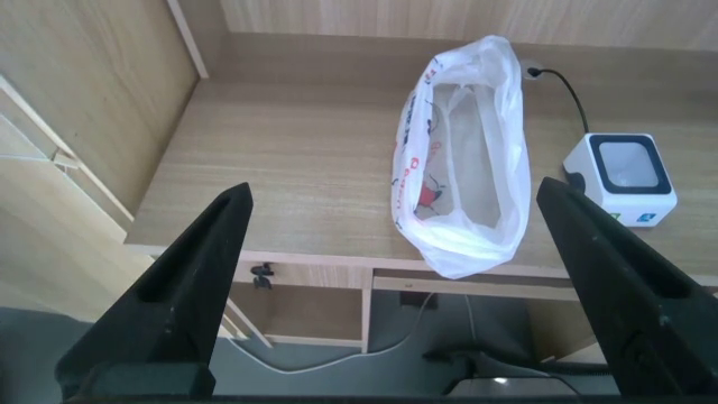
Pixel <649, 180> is 5.7cm above the tabletop.
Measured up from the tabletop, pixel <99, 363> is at 34.7cm.
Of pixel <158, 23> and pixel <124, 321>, pixel <124, 321> is higher.
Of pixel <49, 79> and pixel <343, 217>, pixel <343, 217> is lower.
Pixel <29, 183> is 5.4cm above the tabletop.
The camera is 41.7cm above the tabletop.
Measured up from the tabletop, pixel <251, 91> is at 0.0cm.
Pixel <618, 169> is 5.9cm above the tabletop.
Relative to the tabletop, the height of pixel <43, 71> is 17.6cm.
